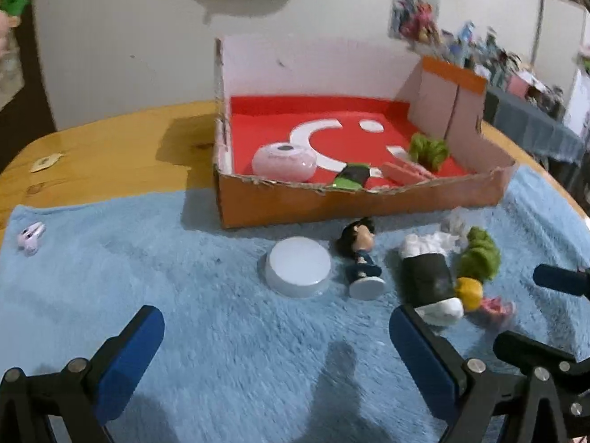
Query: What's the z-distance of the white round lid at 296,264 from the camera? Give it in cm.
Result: 15.4 cm
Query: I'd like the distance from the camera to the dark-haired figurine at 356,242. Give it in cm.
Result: 16.3 cm
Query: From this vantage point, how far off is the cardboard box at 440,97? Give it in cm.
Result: 27.9 cm
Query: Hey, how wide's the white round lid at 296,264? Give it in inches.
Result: 1.4 in
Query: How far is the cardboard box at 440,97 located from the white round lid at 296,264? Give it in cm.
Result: 30.5 cm
